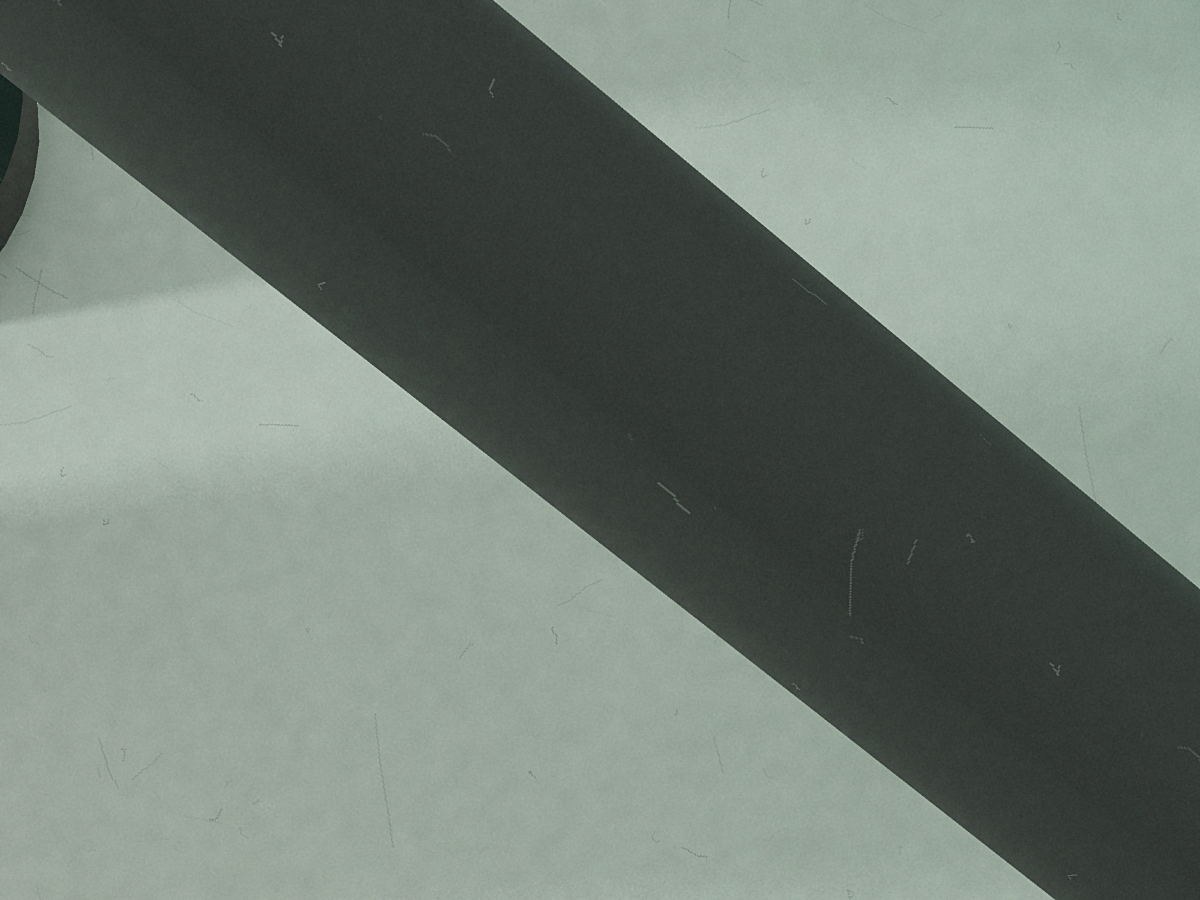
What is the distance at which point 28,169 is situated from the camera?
89.0 centimetres

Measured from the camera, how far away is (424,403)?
0.63 metres

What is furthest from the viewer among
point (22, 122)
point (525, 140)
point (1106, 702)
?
point (22, 122)

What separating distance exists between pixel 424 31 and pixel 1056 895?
0.17 metres

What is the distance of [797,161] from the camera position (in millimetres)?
903

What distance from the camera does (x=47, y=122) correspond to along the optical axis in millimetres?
905

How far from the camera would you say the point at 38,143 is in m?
0.90

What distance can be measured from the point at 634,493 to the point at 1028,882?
0.883 feet

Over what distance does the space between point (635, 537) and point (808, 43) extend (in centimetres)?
29.7

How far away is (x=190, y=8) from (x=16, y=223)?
31.7cm

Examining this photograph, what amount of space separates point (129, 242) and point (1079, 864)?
31.1 cm

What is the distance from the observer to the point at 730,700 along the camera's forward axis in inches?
34.53

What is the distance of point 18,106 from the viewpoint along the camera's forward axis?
2.862 ft

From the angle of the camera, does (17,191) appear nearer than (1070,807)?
No

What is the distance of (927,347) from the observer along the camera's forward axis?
89.4 centimetres

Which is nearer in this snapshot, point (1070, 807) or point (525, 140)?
point (525, 140)

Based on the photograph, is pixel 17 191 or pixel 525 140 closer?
pixel 525 140

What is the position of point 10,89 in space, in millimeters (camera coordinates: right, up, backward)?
(-117, 72, -872)

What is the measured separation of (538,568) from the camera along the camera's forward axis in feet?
2.90

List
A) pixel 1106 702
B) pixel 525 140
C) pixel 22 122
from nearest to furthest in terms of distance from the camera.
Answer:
pixel 525 140 < pixel 1106 702 < pixel 22 122

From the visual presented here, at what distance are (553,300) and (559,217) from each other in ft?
0.04

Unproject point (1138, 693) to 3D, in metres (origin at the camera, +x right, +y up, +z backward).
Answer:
(0.080, -0.036, -0.648)

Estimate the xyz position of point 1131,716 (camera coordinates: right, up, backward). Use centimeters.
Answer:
(7.8, -3.9, -64.7)
